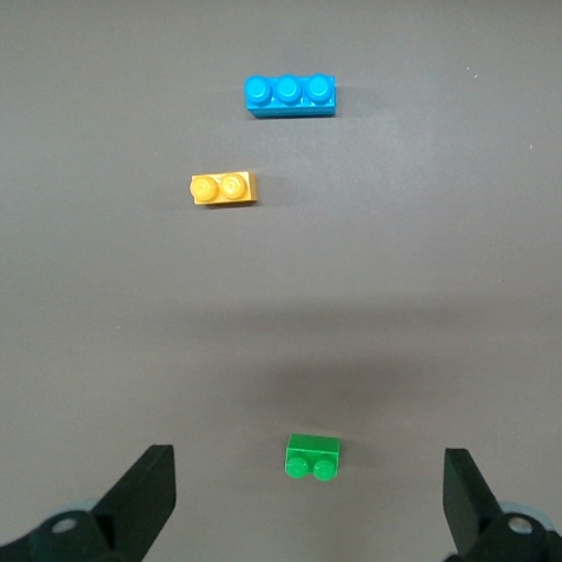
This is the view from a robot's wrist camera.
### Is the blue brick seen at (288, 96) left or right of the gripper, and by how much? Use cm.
left by 4.5 cm

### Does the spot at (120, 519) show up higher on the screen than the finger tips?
nope

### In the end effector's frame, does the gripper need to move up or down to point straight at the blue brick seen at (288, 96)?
up

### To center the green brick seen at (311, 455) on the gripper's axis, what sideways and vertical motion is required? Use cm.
left by 2.5 cm and down by 17.3 cm

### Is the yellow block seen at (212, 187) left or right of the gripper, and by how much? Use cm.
left by 13.0 cm

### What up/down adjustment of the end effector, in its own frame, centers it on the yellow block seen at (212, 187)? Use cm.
up by 13.8 cm

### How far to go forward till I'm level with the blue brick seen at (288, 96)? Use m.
0.329 m

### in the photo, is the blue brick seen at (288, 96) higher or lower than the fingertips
higher

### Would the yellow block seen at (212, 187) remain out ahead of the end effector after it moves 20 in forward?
nope

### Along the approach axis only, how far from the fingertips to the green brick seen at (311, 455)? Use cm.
36.3 cm

